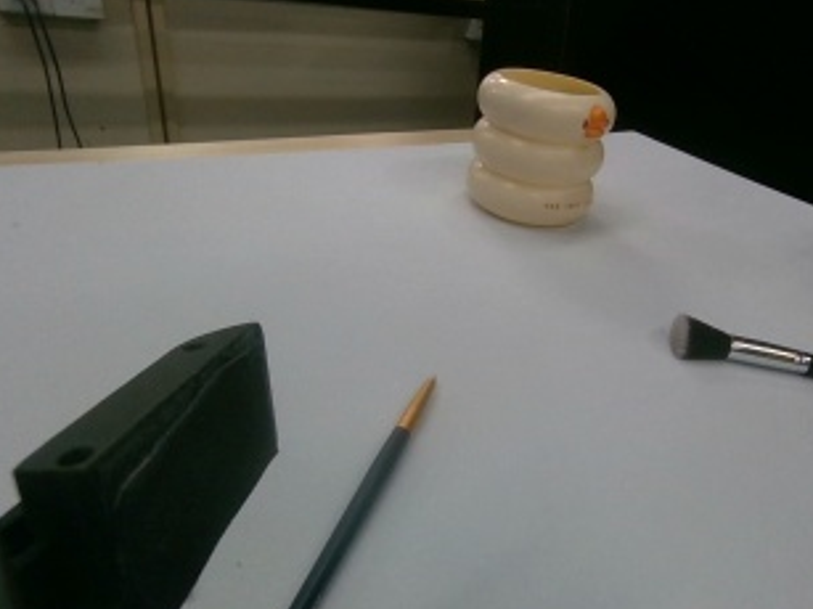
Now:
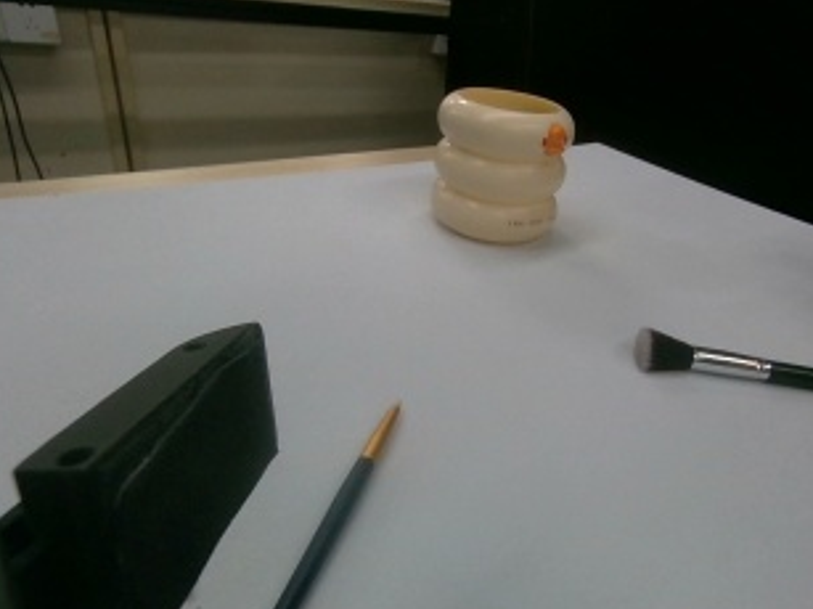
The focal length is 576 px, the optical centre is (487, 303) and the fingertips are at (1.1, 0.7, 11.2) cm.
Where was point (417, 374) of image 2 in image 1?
[450, 353]
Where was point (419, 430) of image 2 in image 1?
[452, 406]
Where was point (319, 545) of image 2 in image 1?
[350, 519]
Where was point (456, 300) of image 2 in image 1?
[491, 280]
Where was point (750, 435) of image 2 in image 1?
[787, 427]
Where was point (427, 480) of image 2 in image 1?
[461, 455]
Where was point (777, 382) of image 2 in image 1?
out of view
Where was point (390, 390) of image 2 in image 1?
[424, 367]
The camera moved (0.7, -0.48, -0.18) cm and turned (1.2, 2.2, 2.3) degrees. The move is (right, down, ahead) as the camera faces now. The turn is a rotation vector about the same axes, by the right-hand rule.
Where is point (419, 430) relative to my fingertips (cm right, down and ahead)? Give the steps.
Same point in image 1: (452, 406)
Lens distortion: small
Corrected for the turn = (452, 406) rotated by (-1.2, -2.2, -2.3) degrees = (434, 421)
Disparity in x = 434 − 419 = 15 px
Pixels from centre = 434 − 487 = -53 px
Depth = (focal length × move right − pixels from centre × move ahead) / disparity = (576 × 0.7 − (-53) × (-0.18)) / 15 = (403.2 − 9.54) / 15 = 393.66 / 15 = 26.2 cm
Right of the camera = (x − centre x) × depth / focal length = (419 − 487) × 26.2 / 576 = -3.1 cm
Down from the camera = (y − centre y) × depth / focal length = (430 − 303) × 26.2 / 576 = 5.8 cm
From the fingertips = (right, down, depth) − fingertips = (-3.1, 5.8, 26.2) − (1.1, 0.7, 11.2) = (-4.2, 5.1, 15.0) cm
Would the fingertips close on that exact spot? no
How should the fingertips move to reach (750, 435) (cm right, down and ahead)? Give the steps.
Same point in image 1: (787, 427)
Lens distortion: small
Corrected for the turn = (787, 427) rotated by (-1.2, -2.2, -2.3) degrees = (766, 426)
Disparity in x = 766 − 750 = 16 px
Pixels from centre = 766 − 487 = 279 px
Depth = (focal length × move right − pixels from centre × move ahead) / disparity = (576 × 0.7 − 279 × (-0.18)) / 16 = (403.2 − (-50.22)) / 16 = 453.42 / 16 = 28.3 cm
Right of the camera = (x − centre x) × depth / focal length = (750 − 487) × 28.3 / 576 = 12.9 cm
Down from the camera = (y − centre y) × depth / focal length = (435 − 303) × 28.3 / 576 = 6.5 cm
From the fingertips = (right, down, depth) − fingertips = (12.9, 6.5, 28.3) − (1.1, 0.7, 11.2) = (11.8, 5.8, 17.1) cm
Would the fingertips close on that exact spot? no
